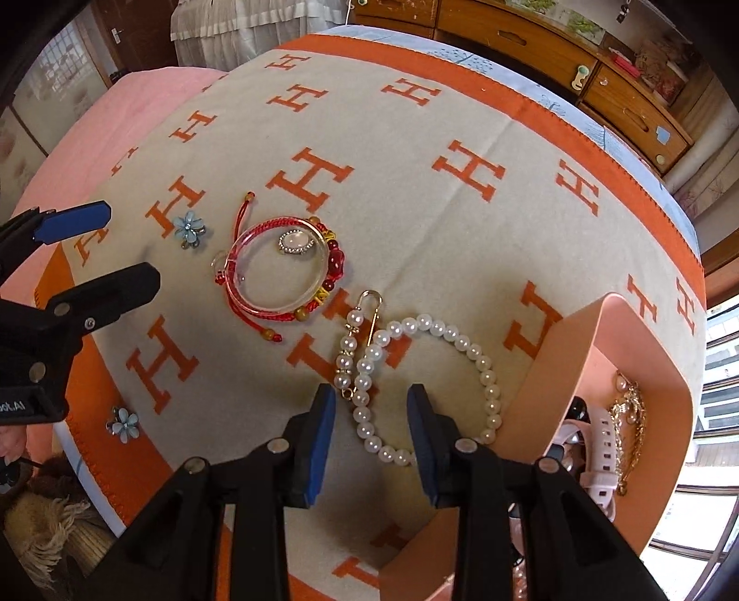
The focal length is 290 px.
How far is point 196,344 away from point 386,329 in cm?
10.3

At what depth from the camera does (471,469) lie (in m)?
0.067

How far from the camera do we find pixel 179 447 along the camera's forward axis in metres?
0.118

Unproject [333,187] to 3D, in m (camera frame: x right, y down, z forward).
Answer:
(-0.023, -0.082, 0.161)

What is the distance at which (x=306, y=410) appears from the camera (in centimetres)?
12.6

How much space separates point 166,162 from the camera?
0.580 feet

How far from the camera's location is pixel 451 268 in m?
0.146

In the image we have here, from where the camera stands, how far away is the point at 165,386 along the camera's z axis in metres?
0.127

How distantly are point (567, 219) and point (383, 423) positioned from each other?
18.6 cm

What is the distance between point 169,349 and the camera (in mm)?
133

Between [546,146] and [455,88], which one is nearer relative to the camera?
[546,146]

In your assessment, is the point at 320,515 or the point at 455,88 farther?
the point at 455,88

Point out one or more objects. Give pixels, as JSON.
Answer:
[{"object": "pearl bracelet", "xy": [462, 345]}, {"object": "pink box", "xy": [614, 324]}]

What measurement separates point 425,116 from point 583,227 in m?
0.152

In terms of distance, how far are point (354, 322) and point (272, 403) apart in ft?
0.183

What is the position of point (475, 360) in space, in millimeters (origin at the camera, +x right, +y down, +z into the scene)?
(52, 21, 133)

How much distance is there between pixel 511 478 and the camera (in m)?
0.067

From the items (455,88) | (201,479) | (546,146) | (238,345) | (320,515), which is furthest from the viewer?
(455,88)
